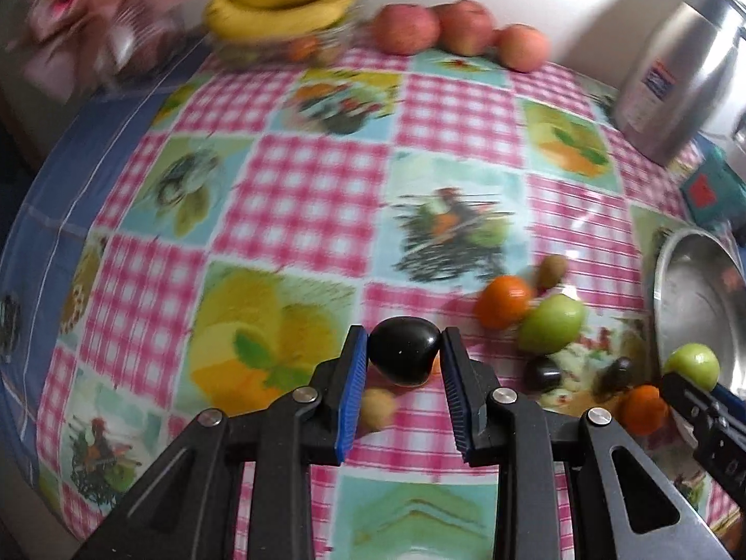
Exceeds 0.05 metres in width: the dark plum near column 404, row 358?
no
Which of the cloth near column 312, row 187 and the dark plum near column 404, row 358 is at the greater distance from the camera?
the cloth
